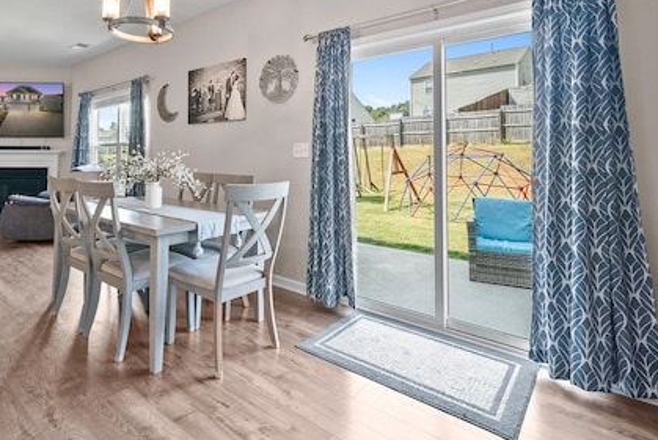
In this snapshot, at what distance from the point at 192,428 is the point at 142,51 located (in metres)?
4.52

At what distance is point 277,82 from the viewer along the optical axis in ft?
10.6

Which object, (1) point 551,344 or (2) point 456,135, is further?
(2) point 456,135

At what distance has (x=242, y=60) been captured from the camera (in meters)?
3.47

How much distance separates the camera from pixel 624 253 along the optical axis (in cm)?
205

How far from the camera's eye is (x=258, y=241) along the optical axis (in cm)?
219

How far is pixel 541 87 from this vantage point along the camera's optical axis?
216cm

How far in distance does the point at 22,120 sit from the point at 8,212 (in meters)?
2.29

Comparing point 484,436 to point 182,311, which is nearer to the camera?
point 484,436

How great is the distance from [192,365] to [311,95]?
2146 mm

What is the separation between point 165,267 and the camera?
199 centimetres

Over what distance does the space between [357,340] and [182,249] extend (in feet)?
4.20

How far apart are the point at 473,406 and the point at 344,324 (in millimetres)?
990

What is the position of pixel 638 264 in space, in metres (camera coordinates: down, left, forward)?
(0.19, -1.39, 2.04)

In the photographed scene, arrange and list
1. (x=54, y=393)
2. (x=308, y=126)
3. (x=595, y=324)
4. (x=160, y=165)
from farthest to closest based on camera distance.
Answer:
(x=308, y=126) → (x=160, y=165) → (x=595, y=324) → (x=54, y=393)

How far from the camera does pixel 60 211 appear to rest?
2.26 meters

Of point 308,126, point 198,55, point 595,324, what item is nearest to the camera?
point 595,324

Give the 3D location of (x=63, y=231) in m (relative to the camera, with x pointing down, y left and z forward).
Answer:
(0.08, 1.82, 2.39)

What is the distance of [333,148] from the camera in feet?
9.31

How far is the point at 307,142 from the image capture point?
123 inches

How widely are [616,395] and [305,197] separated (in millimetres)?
2147

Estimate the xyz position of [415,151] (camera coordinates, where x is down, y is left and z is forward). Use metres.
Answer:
(-0.50, -0.58, 2.83)

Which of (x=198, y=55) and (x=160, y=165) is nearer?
(x=160, y=165)
